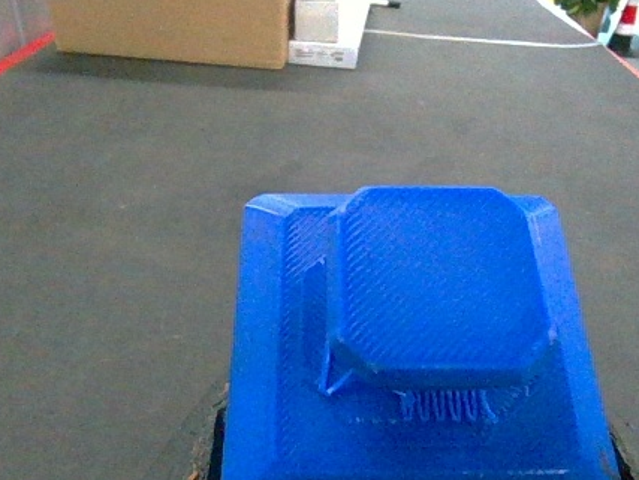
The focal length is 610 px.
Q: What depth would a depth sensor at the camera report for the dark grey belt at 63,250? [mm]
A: 650 millimeters
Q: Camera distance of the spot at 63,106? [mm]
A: 992 millimeters
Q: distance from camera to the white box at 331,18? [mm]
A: 1179 millimeters
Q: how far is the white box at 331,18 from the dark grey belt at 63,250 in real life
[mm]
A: 751 millimeters
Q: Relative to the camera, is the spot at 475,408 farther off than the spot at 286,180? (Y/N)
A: N
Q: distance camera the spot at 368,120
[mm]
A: 1005 millimeters
